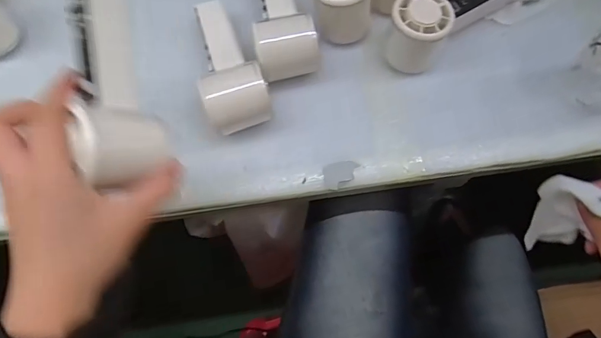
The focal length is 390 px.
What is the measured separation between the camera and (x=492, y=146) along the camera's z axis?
1.214 feet

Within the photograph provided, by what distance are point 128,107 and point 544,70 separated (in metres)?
0.407

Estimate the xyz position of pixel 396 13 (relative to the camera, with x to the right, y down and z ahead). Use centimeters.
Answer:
(8.8, -14.3, 35.3)

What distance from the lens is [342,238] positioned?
0.424 meters

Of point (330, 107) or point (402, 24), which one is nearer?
point (402, 24)

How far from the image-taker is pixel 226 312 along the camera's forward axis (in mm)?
1029

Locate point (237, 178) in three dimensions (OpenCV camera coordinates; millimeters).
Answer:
(-59, 9, 377)

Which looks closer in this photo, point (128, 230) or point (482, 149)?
point (128, 230)

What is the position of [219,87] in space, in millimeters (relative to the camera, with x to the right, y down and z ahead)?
(-71, -71, 347)

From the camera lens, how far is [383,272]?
0.410m

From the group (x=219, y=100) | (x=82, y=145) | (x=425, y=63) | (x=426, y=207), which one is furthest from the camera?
(x=426, y=207)

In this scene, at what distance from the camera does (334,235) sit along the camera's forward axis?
429mm

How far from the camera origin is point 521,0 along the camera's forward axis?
0.409 m

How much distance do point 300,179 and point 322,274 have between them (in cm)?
11.7

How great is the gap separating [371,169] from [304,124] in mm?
83

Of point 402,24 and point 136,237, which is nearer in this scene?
point 136,237

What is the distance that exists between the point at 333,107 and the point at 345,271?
0.174m

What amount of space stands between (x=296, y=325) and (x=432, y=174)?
212 millimetres

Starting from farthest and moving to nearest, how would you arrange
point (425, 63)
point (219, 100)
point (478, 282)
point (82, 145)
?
point (478, 282) → point (425, 63) → point (219, 100) → point (82, 145)

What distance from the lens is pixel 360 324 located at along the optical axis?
395 millimetres

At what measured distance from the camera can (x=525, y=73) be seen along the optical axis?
1.342ft

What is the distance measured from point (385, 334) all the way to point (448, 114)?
233 millimetres

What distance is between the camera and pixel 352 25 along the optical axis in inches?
15.85
